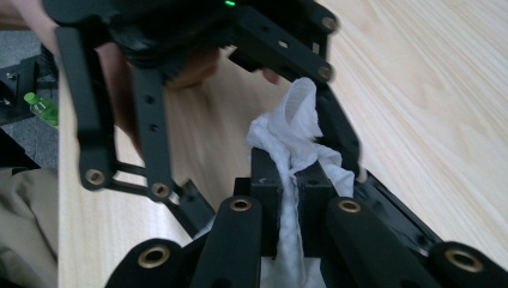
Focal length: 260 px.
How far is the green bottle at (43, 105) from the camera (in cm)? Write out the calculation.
Actual size ≈ 6.4 cm
Edge pixels: (37, 115), (49, 98)
Size in the image = sqrt((49 - 37)^2 + (115 - 98)^2) = 21 px
Distance = focal length * actual size / size in the image = 260 * 6.4 / 21 = 79.2 cm
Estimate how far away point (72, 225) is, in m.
0.144
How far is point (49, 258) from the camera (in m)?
0.232
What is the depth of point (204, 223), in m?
0.104
